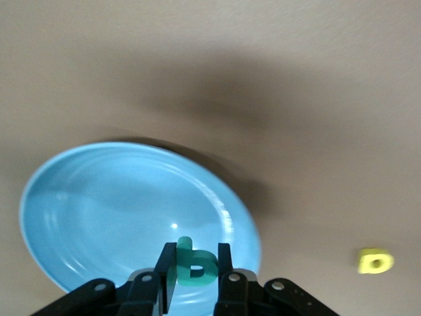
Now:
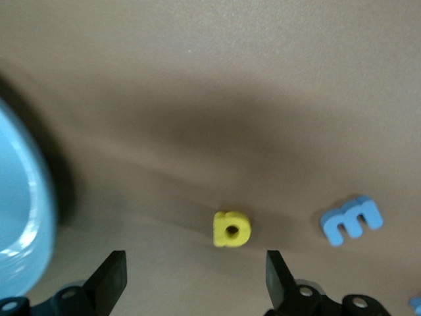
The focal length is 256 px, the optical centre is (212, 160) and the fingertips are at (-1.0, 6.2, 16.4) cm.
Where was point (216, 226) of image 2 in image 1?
[362, 260]
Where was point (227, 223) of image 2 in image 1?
[373, 258]
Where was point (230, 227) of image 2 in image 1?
[375, 260]
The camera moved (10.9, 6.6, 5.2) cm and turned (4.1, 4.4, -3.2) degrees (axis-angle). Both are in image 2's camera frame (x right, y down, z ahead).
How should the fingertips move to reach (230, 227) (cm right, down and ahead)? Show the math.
In image 1: (375, 260)
Lens distortion: small
With the camera's turn undone = (375, 260) rotated by (-4.1, -4.4, 3.2) degrees = (347, 285)
Parallax in x = 347 - 230 = 117 px
Pixels from centre = 347 - 212 = 135 px
Depth = (focal length * move right - pixels from centre * move ahead) / parallax = (256 * 10.9 - 135 * 5.2) / 117 = (2790.4 - 702) / 117 = 2088.4 / 117 = 17.8 cm
Right of the camera = (x - centre x) * depth / focal length = (230 - 212) * 17.8 / 256 = 1.3 cm
Down from the camera = (y - centre y) * depth / focal length = (227 - 160) * 17.8 / 256 = 4.7 cm
Offset = (right, down, depth) - fingertips = (1.3, 4.7, 17.8) - (-1.0, 6.2, 16.4) = (2.3, -1.5, 1.4) cm
Would closing now pinch that exact spot? no
